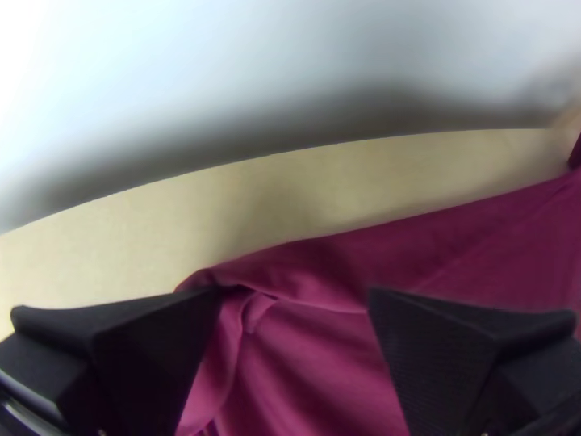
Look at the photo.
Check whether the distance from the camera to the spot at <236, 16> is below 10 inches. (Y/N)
Y
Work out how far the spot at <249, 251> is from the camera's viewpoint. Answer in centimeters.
I'd say 15.7 centimeters.
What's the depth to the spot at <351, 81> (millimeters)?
Close to 271 millimeters.
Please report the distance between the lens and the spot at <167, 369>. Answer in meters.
About 0.067 meters from the camera.
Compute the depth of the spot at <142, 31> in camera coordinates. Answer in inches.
6.1 inches or so.
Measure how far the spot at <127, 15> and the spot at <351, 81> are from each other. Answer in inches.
Close to 9.0 inches.
